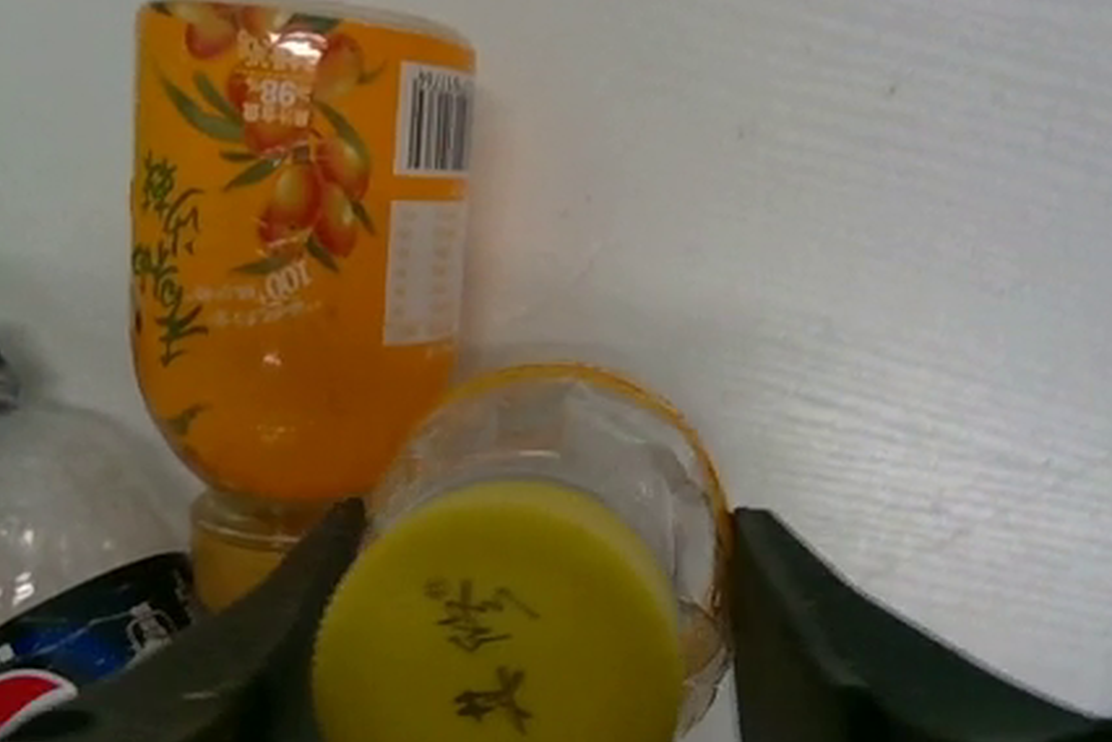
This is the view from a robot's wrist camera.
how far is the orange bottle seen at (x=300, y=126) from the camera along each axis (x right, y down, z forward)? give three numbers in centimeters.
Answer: -4.5, -4.2, 17.4
